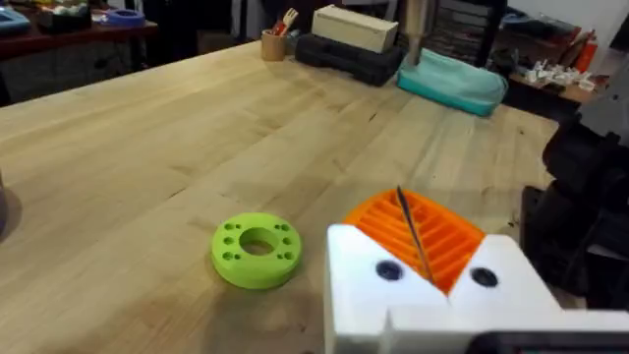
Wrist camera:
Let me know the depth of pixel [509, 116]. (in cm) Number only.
86.8
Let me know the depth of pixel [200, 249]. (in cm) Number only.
38.6
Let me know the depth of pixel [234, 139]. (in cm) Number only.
58.1
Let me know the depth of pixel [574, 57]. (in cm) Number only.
174.3
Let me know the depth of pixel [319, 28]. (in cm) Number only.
96.8
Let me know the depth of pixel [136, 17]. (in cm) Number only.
137.7
